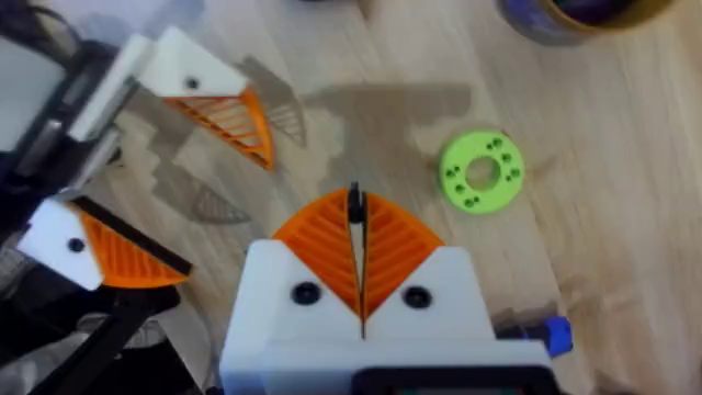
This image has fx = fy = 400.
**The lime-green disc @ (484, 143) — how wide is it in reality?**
89 mm

